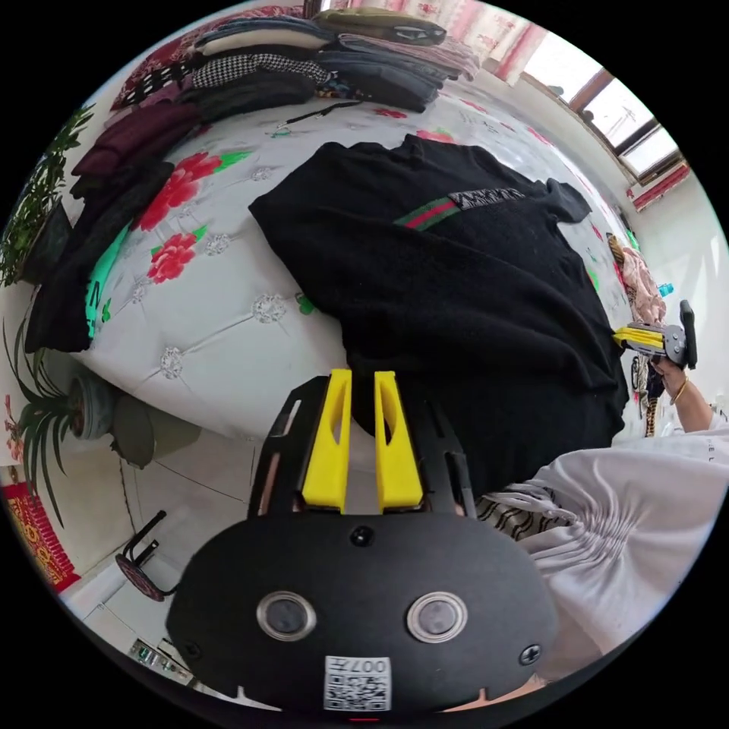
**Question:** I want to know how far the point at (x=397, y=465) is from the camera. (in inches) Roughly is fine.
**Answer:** 3

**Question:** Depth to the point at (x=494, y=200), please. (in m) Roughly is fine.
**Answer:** 0.24

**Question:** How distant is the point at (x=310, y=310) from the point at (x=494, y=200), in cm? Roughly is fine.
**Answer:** 34

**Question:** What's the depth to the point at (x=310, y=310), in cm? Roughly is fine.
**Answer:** 18

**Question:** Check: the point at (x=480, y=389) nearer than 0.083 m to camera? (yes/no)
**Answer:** No.

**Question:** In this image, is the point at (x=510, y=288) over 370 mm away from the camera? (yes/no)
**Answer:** No.

